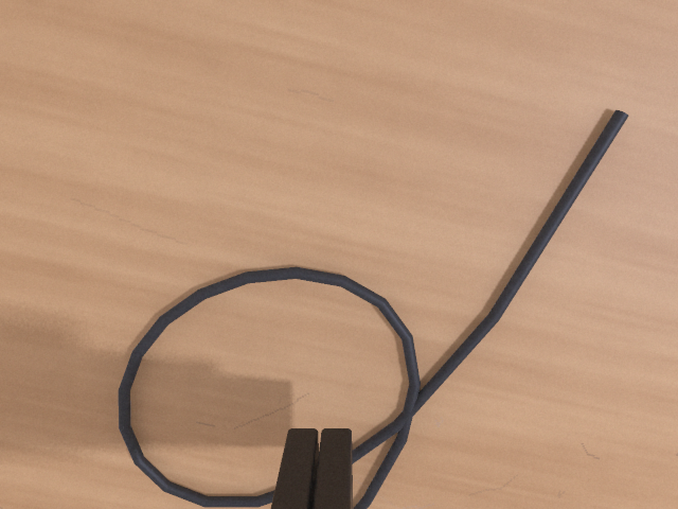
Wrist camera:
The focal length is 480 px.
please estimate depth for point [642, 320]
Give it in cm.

13.1

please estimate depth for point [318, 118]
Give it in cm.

11.7

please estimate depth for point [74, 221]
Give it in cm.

12.6

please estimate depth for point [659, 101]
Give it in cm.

11.4

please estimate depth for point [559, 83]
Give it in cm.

11.3

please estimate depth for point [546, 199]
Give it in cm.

12.2

